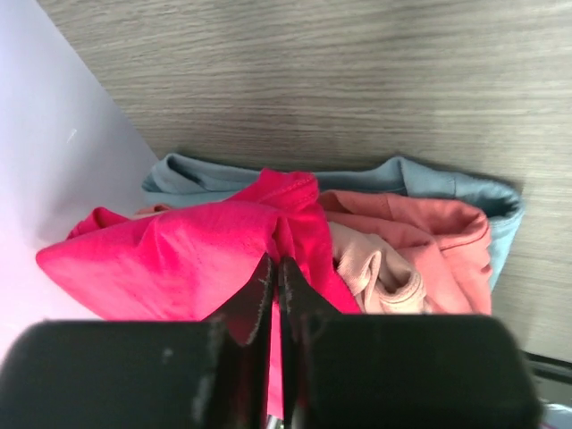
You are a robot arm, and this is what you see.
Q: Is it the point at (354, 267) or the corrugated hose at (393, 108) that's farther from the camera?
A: Not visible
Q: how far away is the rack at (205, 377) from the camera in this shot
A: Not visible
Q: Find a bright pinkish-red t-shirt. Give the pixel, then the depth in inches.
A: (161, 259), 7.7 inches
